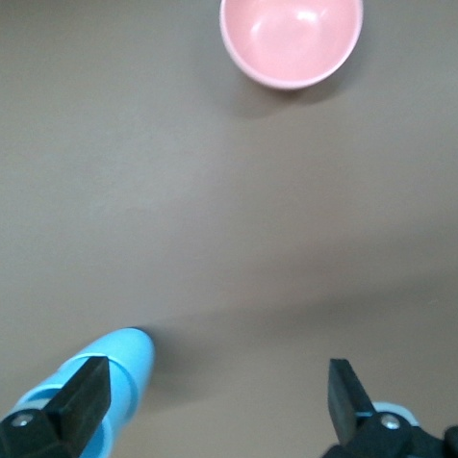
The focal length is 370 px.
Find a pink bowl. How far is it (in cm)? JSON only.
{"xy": [289, 43], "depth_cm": 39.9}
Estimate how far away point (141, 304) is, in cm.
43.8
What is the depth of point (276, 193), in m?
0.426
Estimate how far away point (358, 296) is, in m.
0.435
